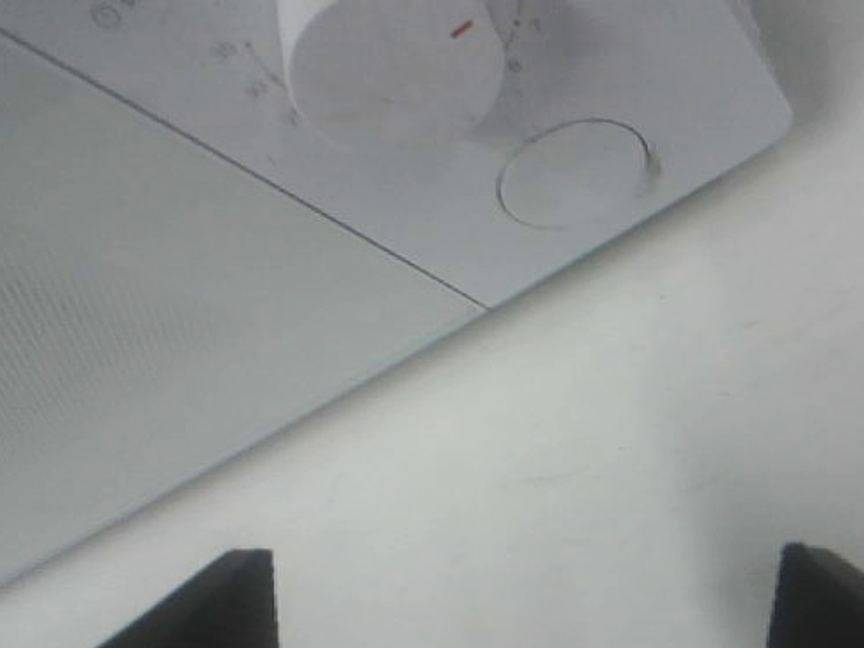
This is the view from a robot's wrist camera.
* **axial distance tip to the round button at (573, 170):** 10.4 cm.
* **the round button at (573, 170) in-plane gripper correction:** Right: 1.4 cm / up: 4.7 cm.
